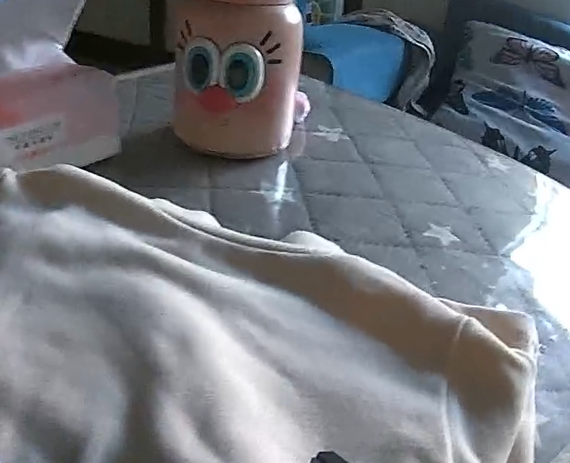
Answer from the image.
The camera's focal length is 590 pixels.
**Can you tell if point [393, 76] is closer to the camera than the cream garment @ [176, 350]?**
No.

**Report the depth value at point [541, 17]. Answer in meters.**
~1.594 meters.

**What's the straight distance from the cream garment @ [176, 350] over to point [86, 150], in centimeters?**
~19.9 centimeters.

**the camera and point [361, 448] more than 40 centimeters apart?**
No.

